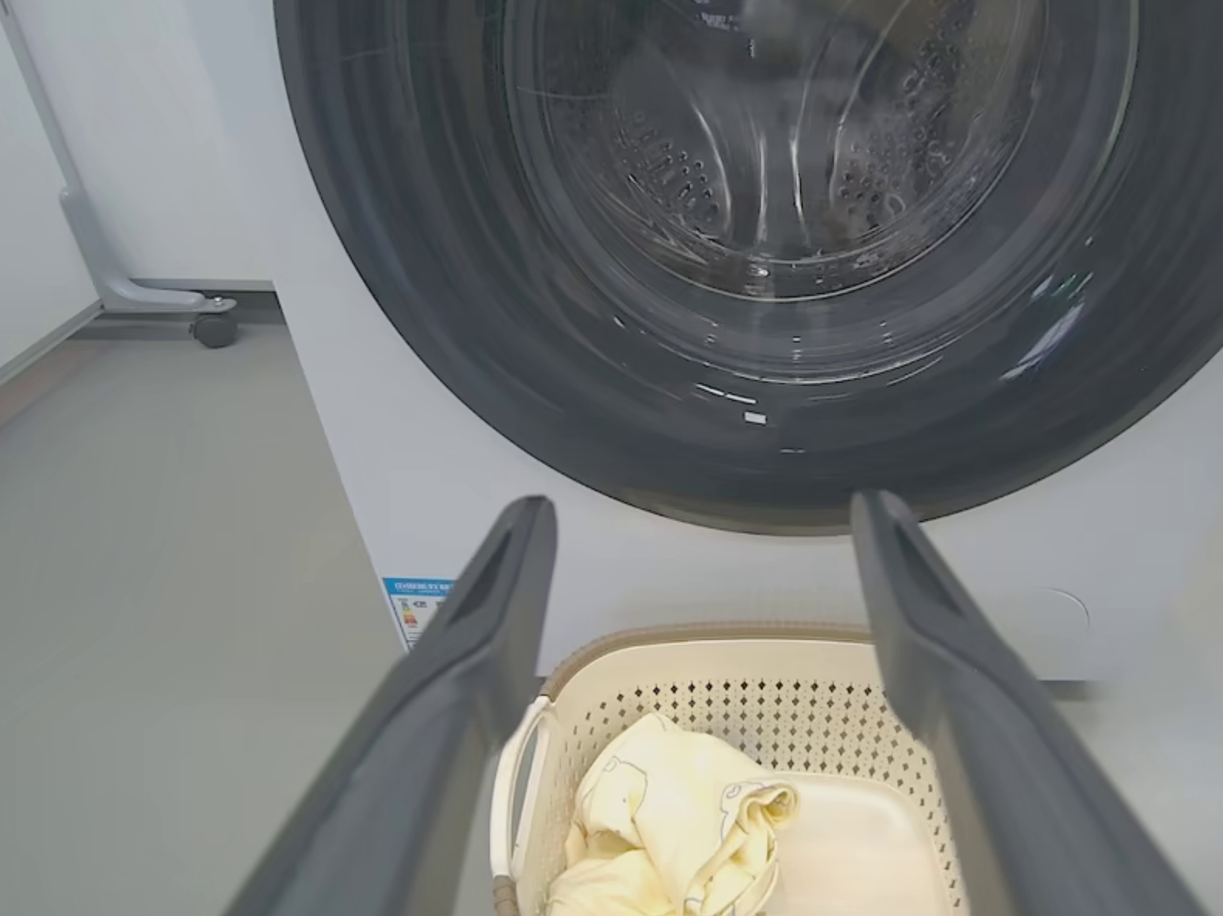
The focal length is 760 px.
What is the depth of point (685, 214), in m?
0.454
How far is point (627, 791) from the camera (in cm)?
46.7
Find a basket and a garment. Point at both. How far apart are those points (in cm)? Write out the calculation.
Basket: pixel (768, 685), depth ≈ 53.8 cm
Garment: pixel (664, 887), depth ≈ 42.1 cm
Gap across the image ≈ 10.3 cm
Depth gap = 53.8 − 42.1 = 11.7 cm
Distance = √(gap across the image² + depth gap²) = √(10.3² + 11.7²) = 15.6 cm
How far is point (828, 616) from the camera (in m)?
0.573
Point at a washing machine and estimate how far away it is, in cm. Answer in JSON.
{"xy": [788, 154], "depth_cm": 44.0}
